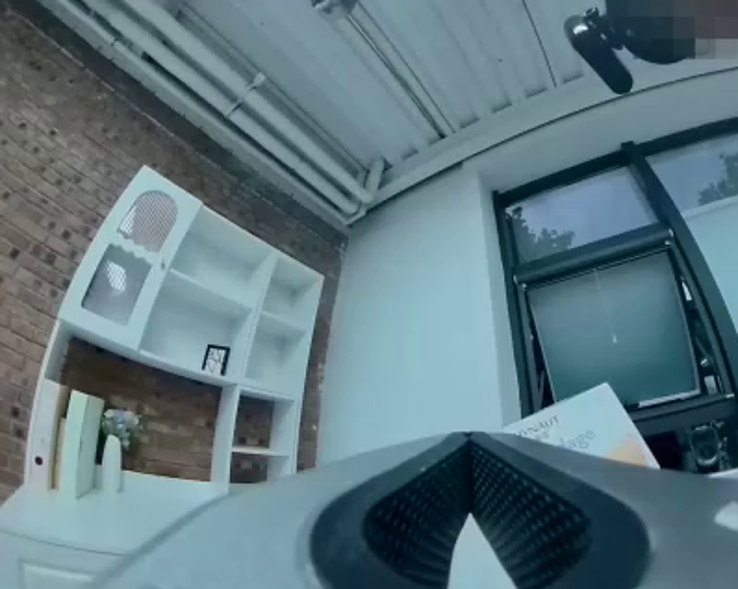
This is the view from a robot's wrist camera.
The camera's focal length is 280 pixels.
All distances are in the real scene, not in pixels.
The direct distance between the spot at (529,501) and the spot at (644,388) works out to 140 centimetres.
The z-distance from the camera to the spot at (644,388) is 80 centimetres.
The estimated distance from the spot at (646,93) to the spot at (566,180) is 74 centimetres.
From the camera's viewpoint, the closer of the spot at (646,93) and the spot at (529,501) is the spot at (529,501).
